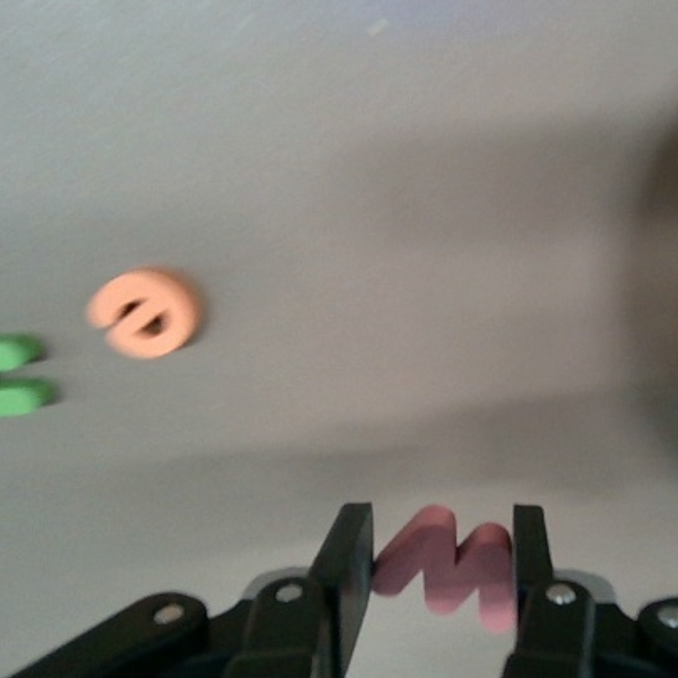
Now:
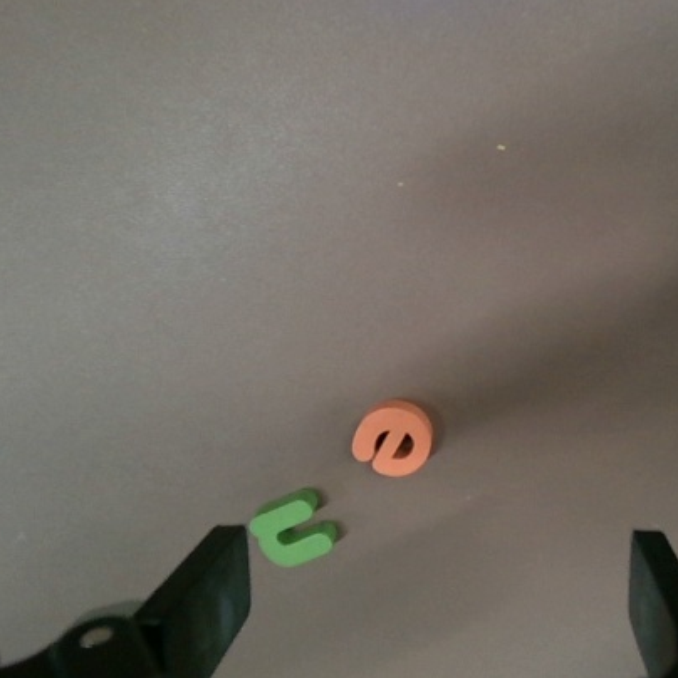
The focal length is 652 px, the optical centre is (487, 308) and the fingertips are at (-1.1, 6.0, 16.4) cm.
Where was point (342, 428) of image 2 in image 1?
[88, 279]
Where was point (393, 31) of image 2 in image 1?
out of view
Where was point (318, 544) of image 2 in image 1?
[15, 402]
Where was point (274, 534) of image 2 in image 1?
out of view
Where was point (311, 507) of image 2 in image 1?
[21, 357]
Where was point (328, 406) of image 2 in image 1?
[79, 248]
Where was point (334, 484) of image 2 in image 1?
[59, 340]
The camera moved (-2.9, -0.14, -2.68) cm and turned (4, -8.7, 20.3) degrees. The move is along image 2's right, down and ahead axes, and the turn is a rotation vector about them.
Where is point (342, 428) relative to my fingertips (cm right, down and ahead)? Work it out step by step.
Match in image 1: (88, 279)
Lens distortion: small
Corrected for the turn = (88, 279) rotated by (-4, 8.7, -20.3) degrees = (231, 438)
Parallax in x = 231 − 342 = -111 px
Pixels from centre = 231 − 487 = -256 px
Depth = (focal length × move right − pixels from centre × move ahead) ÷ parallax = (652 × (-2.9) − (-256) × (-2.68)) ÷ (-111) = (-1890.8 − 686.08) ÷ (-111) = -2576.88 ÷ (-111) = 23.2 cm
Right of the camera = (x − centre x) × depth ÷ focal length = (342 − 487) × 23.2 ÷ 652 = -5.2 cm
Down from the camera = (y − centre y) × depth ÷ focal length = (428 − 308) × 23.2 ÷ 652 = 4.3 cm
Offset = (right, down, depth) − fingertips = (-5.2, 4.3, 23.2) − (-1.1, 6.0, 16.4) = (-4.1, -1.7, 6.8) cm
Between the fingers? no
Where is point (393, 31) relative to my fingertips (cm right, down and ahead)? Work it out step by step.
Match in image 1: out of view, so can't triangulate
Estimated depth ≈ 19.5 cm
Right of the camera = (x − centre x) × depth ÷ focal length = (393 − 487) × 19.5 ÷ 652 = -2.8 cm
Down from the camera = (y − centre y) × depth ÷ focal length = (31 − 308) × 19.5 ÷ 652 = -8.3 cm
Offset = (right, down, depth) − fingertips = (-2.8, -8.3, 19.5) − (-1.1, 6.0, 16.4) = (-1.7, -14.3, 3.1) cm
Between the fingers? no
